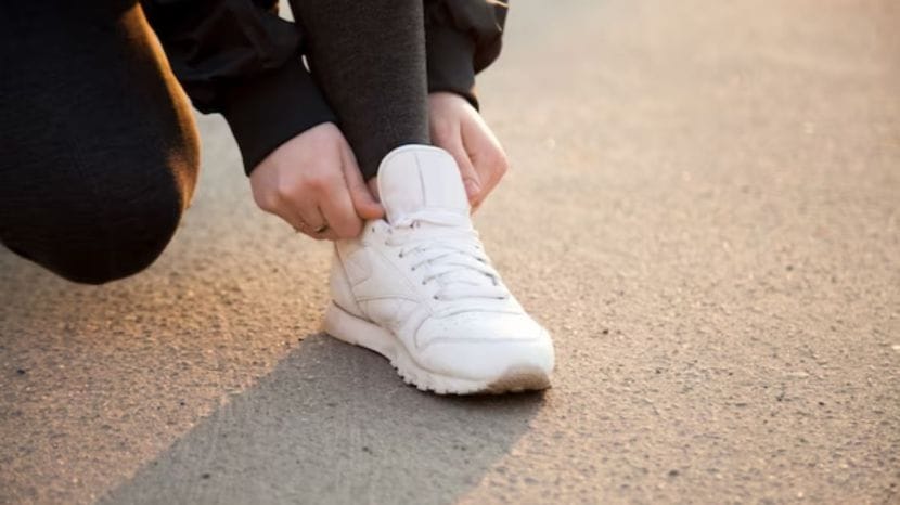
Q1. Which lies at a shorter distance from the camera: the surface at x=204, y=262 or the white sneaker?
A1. The white sneaker

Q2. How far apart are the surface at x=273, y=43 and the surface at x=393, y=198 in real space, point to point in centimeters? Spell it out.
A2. Seventeen centimetres

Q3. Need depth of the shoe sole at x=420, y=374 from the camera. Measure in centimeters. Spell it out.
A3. One hundred forty-eight centimetres

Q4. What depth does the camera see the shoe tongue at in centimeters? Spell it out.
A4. One hundred fifty-two centimetres

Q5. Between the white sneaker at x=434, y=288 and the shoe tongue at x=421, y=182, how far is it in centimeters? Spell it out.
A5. Nine centimetres

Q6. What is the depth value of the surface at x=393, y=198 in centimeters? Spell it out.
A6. One hundred fifty-two centimetres

